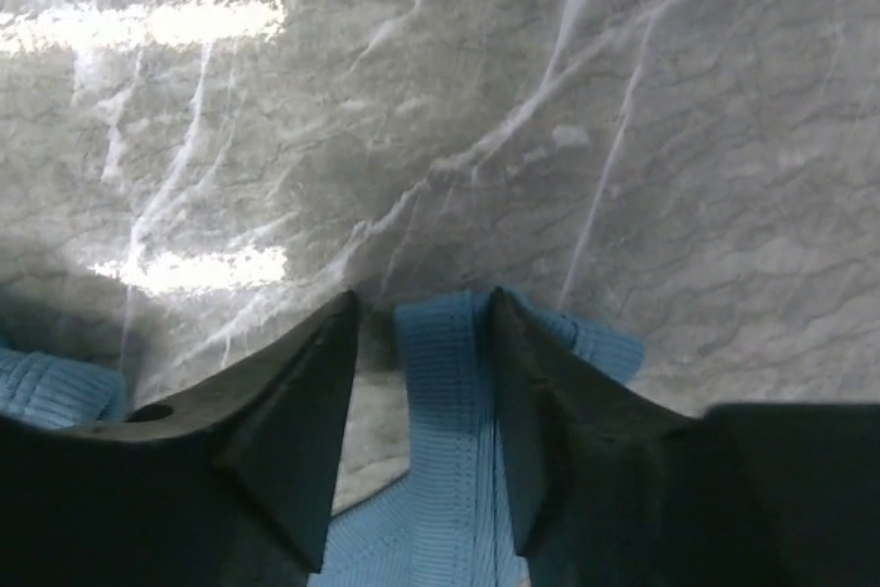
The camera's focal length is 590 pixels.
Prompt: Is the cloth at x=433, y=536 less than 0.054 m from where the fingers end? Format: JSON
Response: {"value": false}

